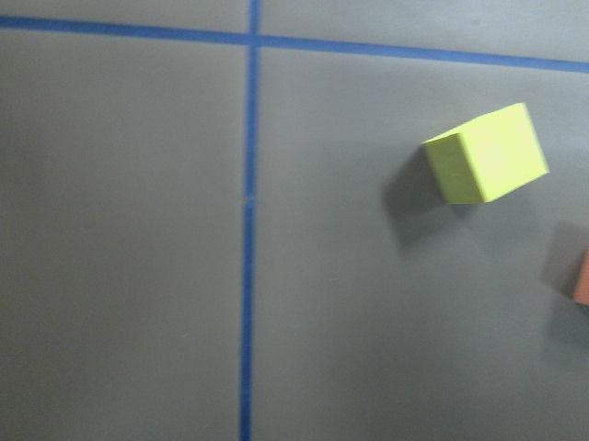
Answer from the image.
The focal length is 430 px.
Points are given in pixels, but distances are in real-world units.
- pixel (344, 299) to pixel (516, 22) straight line: 30.6 centimetres
- depth reading for pixel (363, 279): 38.4 centimetres
- distance camera to pixel (421, 350): 39.6 centimetres
- pixel (344, 299) z distance from camera: 38.1 centimetres
- pixel (99, 346) or pixel (516, 22) nearer camera: pixel (99, 346)
- pixel (363, 279) / pixel (421, 350) distance: 8.8 centimetres
